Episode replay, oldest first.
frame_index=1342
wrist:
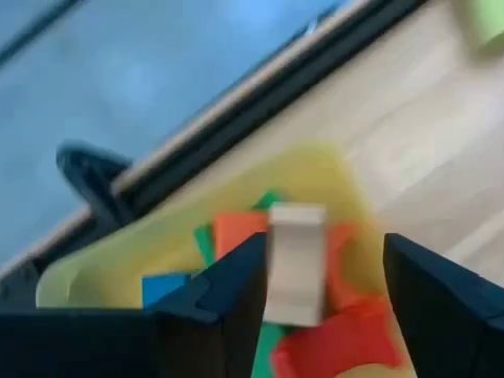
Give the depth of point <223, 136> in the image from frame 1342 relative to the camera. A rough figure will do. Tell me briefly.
Depth: 25 centimeters.
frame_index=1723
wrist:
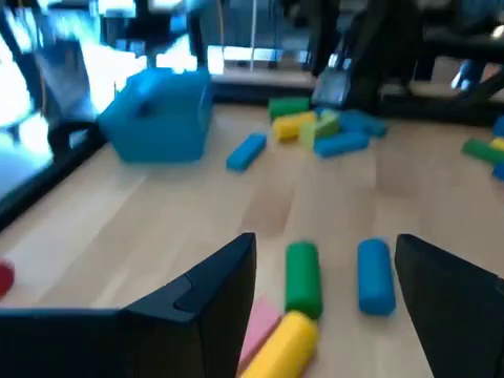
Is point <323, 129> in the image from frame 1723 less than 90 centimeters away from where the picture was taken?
Yes
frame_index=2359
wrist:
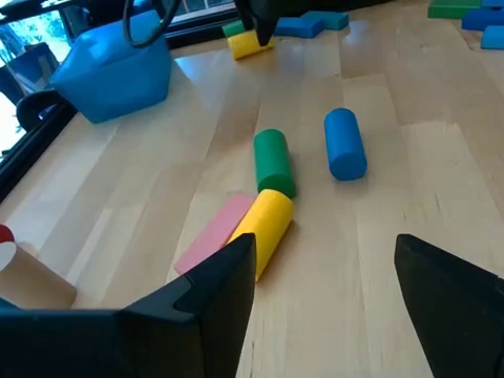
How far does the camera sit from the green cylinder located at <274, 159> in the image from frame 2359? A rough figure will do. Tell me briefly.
Its depth is about 27 centimeters.
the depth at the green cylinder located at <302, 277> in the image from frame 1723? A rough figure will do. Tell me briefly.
It's about 27 centimeters away.
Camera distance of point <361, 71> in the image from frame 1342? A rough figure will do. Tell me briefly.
Roughly 24 centimeters.
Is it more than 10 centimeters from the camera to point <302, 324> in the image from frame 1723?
Yes
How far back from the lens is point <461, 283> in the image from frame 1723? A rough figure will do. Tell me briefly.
It's roughly 7 centimeters from the lens.
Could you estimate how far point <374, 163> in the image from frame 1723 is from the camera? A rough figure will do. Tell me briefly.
Its depth is about 44 centimeters.
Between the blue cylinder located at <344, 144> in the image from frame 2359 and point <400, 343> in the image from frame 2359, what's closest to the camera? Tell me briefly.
Point <400, 343> in the image from frame 2359.
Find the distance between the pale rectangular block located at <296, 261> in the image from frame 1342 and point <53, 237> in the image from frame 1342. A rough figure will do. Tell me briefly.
Somewhere around 19 centimeters.
